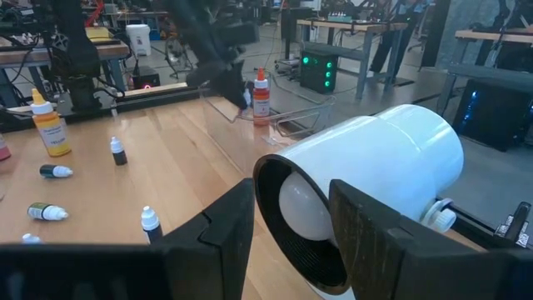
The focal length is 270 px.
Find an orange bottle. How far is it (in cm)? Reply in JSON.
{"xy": [47, 120], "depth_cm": 45.0}
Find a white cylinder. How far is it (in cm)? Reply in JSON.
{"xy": [137, 30], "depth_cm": 356.6}
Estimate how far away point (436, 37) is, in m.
3.66
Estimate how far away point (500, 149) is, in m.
2.26
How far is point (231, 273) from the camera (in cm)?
6.4
